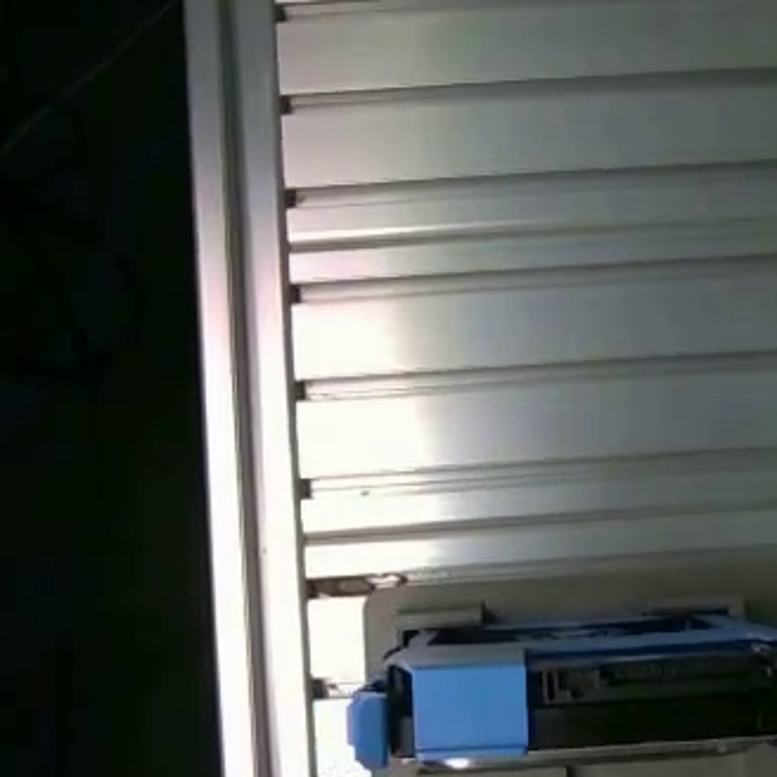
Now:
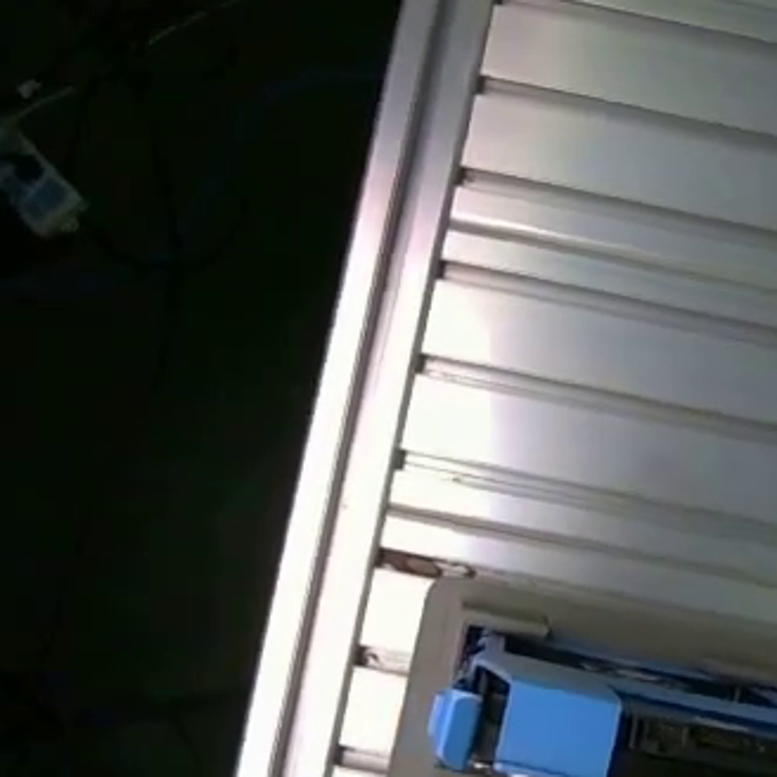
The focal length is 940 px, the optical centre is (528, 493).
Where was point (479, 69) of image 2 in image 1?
[278, 90]
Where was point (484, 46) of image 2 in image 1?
[277, 66]
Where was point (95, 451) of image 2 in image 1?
[58, 563]
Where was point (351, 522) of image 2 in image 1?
[274, 562]
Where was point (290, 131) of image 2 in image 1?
[163, 201]
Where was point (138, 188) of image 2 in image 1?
[29, 296]
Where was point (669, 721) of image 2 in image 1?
[577, 667]
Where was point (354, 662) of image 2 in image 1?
[312, 696]
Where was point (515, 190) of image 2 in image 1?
[348, 198]
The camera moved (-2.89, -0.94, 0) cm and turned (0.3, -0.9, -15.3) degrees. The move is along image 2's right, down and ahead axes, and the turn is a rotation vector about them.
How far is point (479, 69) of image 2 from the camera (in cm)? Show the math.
Match in image 1: (278, 90)
Lens distortion: small
Corrected for the turn = (278, 90) rotated by (-0.3, 0.9, 15.3) degrees = (408, 48)
Shift in x = 408 - 479 = -71 px
Pixels from centre = 408 - 528 = -120 px
Depth = (focal length * move right - pixels from centre * move ahead) / shift = (940 * (-2.89) - (-120) * 0) / (-71) = (-2716.6 - 0) / (-71) = -2716.6 / (-71) = 38.3 cm
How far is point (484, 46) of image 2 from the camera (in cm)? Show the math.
Match in image 1: (277, 66)
Lens distortion: small
Corrected for the turn = (277, 66) rotated by (-0.3, 0.9, 15.3) degrees = (413, 24)
Shift in x = 413 - 484 = -71 px
Pixels from centre = 413 - 528 = -115 px
Depth = (focal length * move right - pixels from centre * move ahead) / shift = (940 * (-2.89) - (-115) * 0) / (-71) = (-2716.6 - 0) / (-71) = -2716.6 / (-71) = 38.3 cm
